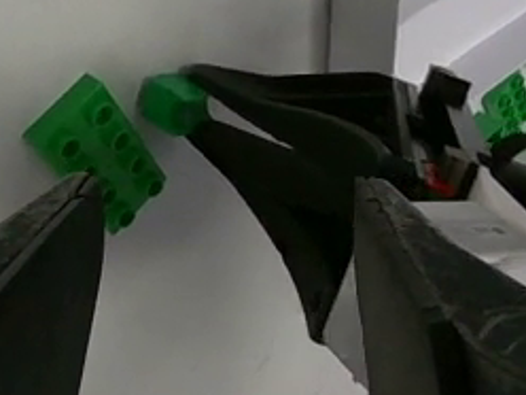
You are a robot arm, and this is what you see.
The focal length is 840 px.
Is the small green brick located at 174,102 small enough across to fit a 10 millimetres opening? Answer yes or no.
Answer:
No
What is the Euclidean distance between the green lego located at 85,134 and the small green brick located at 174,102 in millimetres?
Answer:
My estimate is 36 millimetres.
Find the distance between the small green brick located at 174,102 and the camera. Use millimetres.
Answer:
I'd estimate 310 millimetres.
